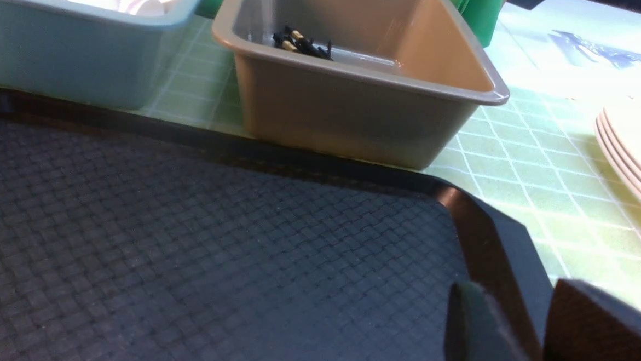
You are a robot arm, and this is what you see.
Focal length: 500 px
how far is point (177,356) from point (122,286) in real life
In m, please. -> 0.054
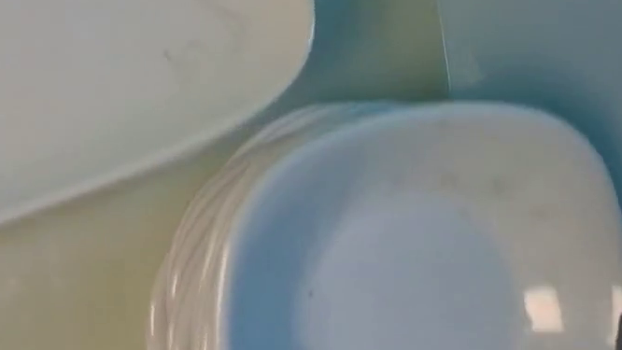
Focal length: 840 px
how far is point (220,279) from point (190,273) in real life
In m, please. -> 0.026
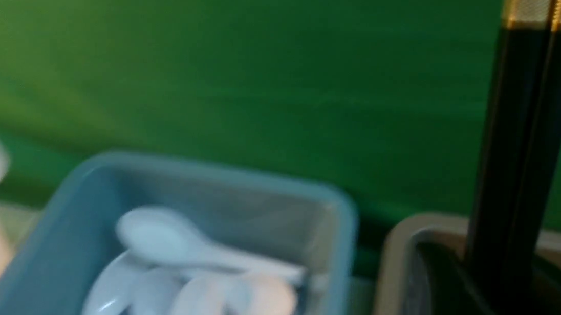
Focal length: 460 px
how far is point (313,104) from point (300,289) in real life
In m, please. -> 0.160
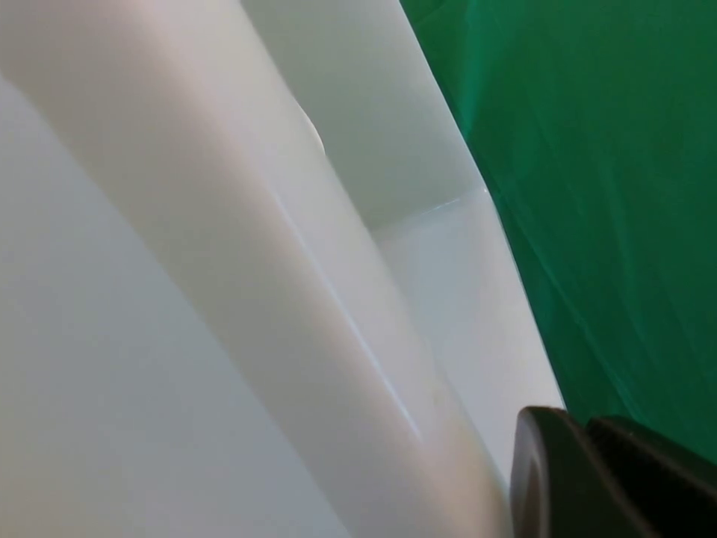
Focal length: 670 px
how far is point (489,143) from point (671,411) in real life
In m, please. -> 0.340
